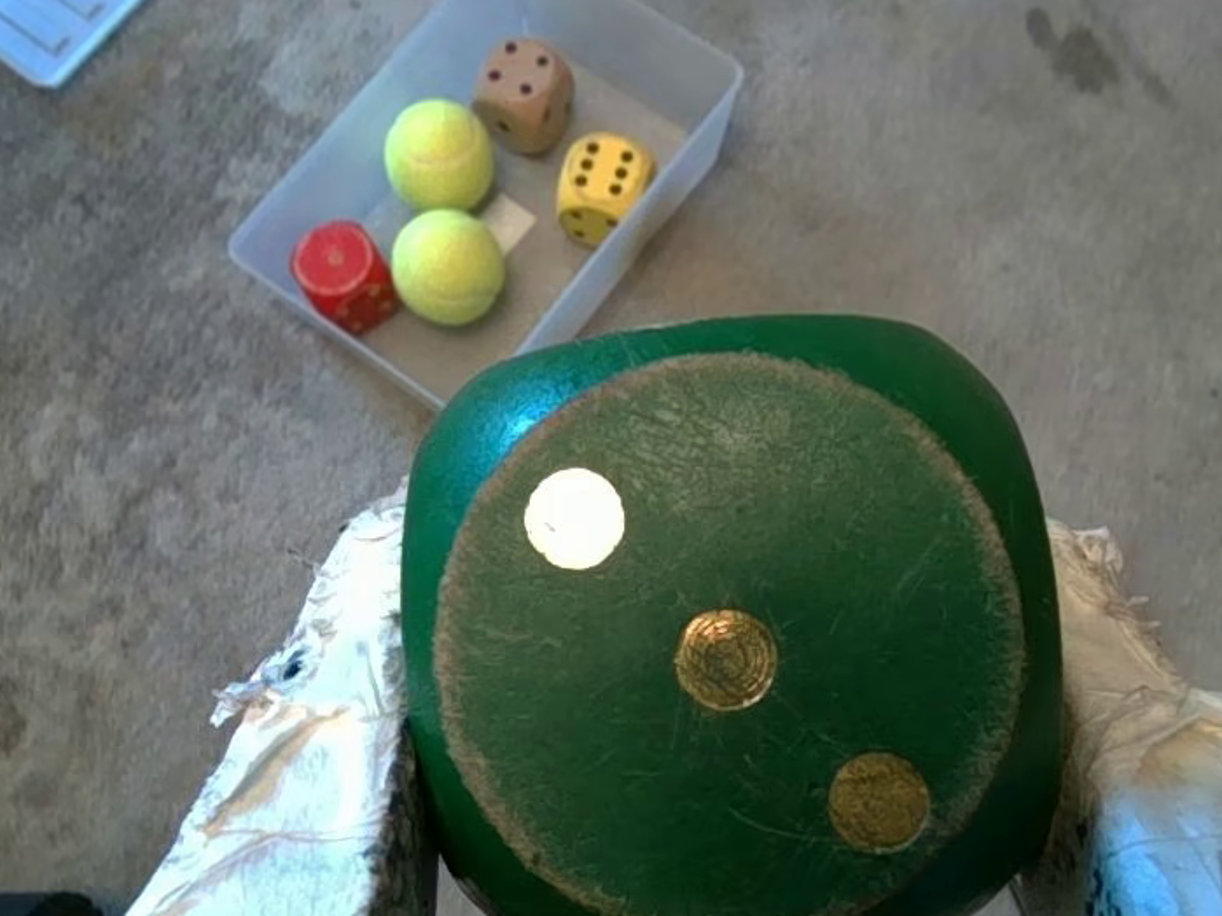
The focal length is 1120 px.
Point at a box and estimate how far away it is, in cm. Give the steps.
Position in the image: (659, 79)
Opposite edges: (376, 74), (624, 274)
Apparent size = √((624 - 376)² + (274 - 74)²) = 319 px
Actual size ≈ 18.8 cm
Distance from the camera = focal length · actual size / apparent size = 1120 · 18.8 / 319 = 66.0 cm
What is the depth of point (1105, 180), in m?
0.696
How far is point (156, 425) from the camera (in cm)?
68.9
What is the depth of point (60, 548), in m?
0.676
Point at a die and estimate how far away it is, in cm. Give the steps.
Position in the image: (520, 100)
Opposite edges: (501, 142), (549, 47)
Apparent size = √((549 - 501)² + (142 - 47)²) = 106 px
Actual size ≈ 6.2 cm
Distance from the camera = focal length · actual size / apparent size = 1120 · 6.2 / 106 = 65.5 cm
